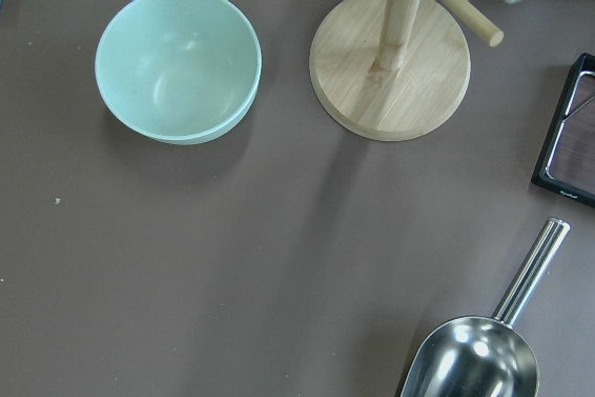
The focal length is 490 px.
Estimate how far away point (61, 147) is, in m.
0.44
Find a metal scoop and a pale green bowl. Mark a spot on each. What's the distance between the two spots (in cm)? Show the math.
Metal scoop: pixel (472, 381), depth ≈ 39.0 cm
Pale green bowl: pixel (178, 62), depth ≈ 43.8 cm
Difference in the image plane ≈ 37.3 cm
Depth difference = 43.8 − 39.0 = 4.8 cm
Distance = √(difference in the image plane² + depth difference²) = √(37.3² + 4.8²) = 37.6 cm
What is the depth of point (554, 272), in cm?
43.2
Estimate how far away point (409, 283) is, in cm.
42.8
